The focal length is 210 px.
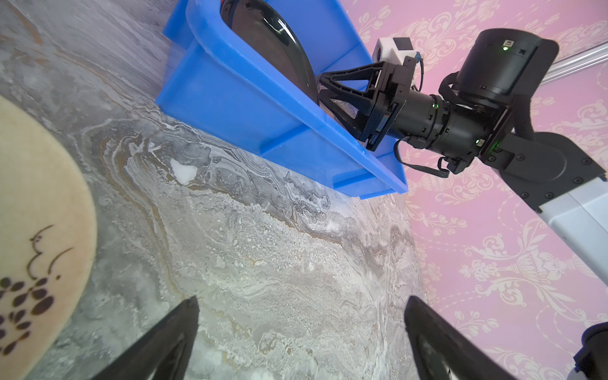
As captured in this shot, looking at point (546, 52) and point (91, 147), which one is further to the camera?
point (546, 52)

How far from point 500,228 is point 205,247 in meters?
0.808

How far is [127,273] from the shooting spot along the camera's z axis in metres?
0.131

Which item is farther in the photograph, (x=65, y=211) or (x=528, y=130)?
(x=528, y=130)

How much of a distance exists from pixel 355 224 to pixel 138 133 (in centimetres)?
34.1

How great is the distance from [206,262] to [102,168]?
0.091 metres

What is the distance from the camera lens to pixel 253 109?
6.56 inches

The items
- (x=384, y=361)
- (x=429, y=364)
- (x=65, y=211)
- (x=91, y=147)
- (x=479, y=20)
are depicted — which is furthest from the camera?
(x=479, y=20)

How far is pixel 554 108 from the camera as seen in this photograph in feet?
1.959

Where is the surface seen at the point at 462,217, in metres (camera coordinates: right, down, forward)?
(0.519, 0.093, 0.685)

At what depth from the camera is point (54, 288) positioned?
100 millimetres

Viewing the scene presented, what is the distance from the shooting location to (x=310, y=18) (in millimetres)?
322

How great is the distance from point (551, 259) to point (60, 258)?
90.6cm

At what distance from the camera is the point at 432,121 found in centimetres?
24.3

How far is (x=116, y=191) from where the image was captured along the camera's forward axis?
0.137 m

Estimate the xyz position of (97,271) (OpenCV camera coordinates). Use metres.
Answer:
(-0.116, 0.045, 0.121)

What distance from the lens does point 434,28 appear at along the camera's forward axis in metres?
0.470
